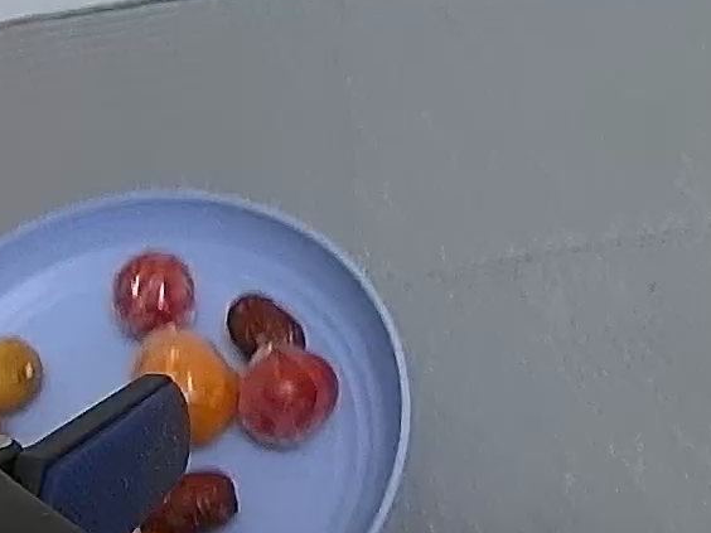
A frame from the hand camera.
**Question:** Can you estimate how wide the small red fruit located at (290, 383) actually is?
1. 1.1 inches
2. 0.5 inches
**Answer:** 1.

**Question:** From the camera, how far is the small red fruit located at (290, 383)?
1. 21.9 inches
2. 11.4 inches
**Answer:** 2.

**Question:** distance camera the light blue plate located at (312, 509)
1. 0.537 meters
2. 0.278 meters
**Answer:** 2.

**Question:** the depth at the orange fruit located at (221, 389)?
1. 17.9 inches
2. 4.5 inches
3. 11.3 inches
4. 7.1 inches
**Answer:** 3.

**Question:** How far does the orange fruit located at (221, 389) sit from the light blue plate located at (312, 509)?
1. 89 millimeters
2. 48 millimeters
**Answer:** 2.

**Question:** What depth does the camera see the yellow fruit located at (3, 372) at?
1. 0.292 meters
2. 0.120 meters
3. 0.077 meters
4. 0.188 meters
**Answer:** 1.

